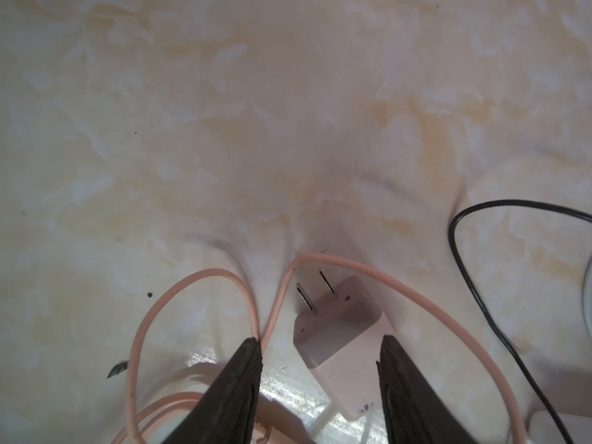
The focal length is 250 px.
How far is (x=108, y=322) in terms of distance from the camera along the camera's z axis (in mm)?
142

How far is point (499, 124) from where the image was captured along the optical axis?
124mm

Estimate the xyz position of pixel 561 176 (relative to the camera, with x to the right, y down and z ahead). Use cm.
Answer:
(14.8, -2.4, 12.4)

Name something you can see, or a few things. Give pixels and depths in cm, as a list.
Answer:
- pale pink plug (336, 342): 11.0 cm
- prongs (328, 283): 13.5 cm
- bench (227, 115): 13.1 cm

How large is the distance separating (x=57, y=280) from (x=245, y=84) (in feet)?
0.448

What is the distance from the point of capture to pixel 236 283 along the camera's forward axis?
13.7cm

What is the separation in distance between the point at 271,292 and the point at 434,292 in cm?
9.0

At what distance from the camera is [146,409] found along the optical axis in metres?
0.145

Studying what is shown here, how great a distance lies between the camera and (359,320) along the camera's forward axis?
109 millimetres

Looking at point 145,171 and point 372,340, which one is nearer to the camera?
point 372,340

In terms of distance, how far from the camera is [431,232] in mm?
130

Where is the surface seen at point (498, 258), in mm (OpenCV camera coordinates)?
(113, 19, 129)

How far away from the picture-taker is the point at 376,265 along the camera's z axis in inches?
5.23

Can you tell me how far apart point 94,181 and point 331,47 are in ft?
0.457

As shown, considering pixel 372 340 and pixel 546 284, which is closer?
pixel 372 340

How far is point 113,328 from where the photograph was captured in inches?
5.60

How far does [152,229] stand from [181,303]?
0.130 ft
